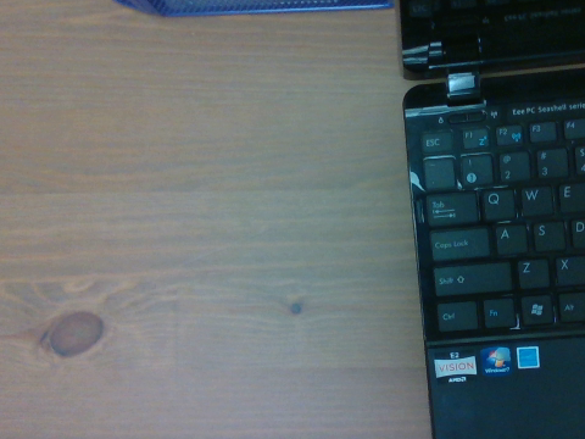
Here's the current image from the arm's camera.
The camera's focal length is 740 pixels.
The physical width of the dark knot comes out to 2.6 centimetres.
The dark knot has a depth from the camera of 36.1 centimetres.
